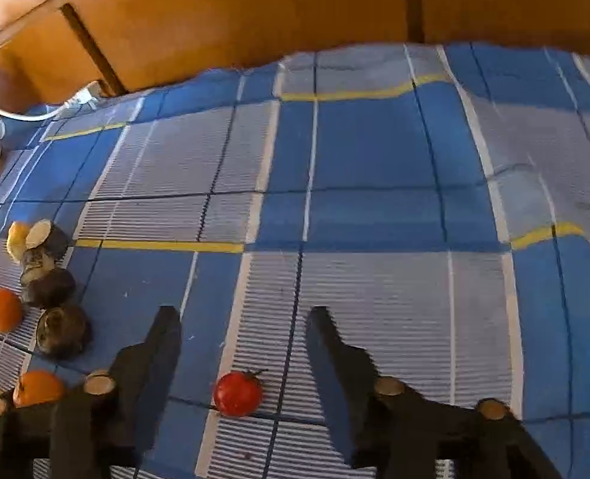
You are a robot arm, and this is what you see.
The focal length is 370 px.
* **lens-to-surface at [416, 272] distance (inches):** 8.6
* **lens-to-surface at [496, 183] distance (inches):** 8.7
* **lens-to-surface at [443, 74] distance (inches):** 11.2
* **lens-to-surface at [390, 240] distance (inches):** 9.1
* **lens-to-surface at [521, 144] distance (inches):** 9.4
